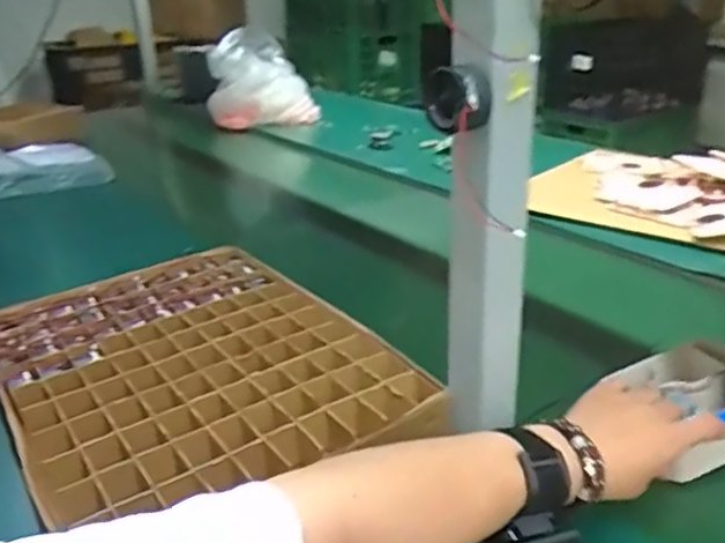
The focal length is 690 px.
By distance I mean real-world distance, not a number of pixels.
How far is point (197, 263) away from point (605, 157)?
727 mm

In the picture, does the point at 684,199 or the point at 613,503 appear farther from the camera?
the point at 684,199

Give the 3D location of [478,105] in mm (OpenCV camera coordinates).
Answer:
(68, -97, 402)

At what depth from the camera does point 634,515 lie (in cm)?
46.2

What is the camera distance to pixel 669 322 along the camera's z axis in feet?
2.62

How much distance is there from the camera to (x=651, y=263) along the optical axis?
0.80 m

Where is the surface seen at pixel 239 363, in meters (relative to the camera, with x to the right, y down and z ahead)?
(-0.108, 0.081, 0.603)

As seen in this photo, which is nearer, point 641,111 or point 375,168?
point 375,168

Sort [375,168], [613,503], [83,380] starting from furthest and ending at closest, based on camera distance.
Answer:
[375,168] > [83,380] > [613,503]

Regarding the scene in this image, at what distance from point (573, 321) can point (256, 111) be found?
108.1cm

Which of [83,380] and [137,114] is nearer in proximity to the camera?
[83,380]

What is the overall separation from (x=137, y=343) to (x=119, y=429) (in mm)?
140

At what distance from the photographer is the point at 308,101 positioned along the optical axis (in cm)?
154.6

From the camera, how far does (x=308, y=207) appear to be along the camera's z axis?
0.99m

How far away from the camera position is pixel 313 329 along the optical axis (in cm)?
64.8

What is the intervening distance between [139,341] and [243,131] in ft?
3.38

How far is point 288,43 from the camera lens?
7.812 ft

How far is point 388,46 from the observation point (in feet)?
9.07

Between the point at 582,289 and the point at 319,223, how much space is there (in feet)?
1.30

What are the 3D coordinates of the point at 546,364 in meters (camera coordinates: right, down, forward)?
(0.188, 0.095, 0.696)

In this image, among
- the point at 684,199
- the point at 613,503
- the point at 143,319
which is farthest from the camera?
the point at 684,199

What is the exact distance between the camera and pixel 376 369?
1.916 feet

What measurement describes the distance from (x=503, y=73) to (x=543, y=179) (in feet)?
2.33
